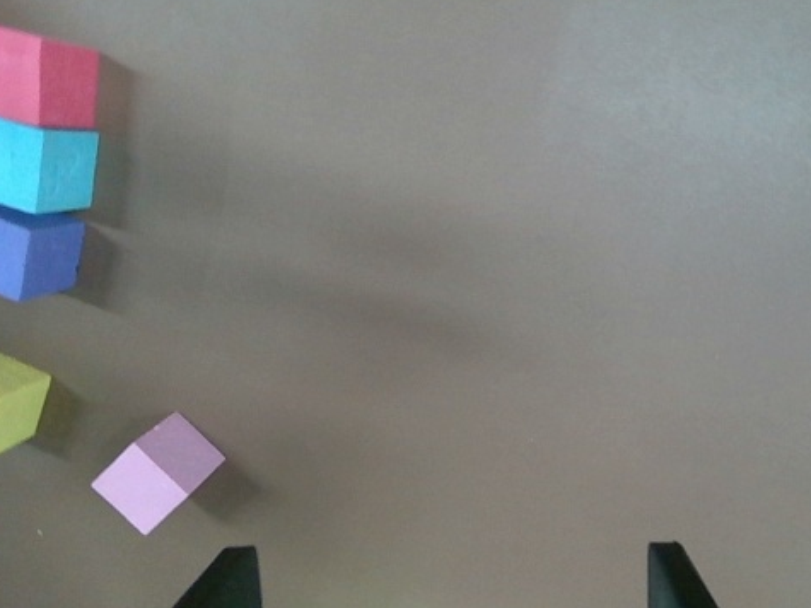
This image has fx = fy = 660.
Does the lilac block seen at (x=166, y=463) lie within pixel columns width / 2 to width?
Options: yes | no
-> no
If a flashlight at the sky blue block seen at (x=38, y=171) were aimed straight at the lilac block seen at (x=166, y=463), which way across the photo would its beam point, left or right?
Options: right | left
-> right
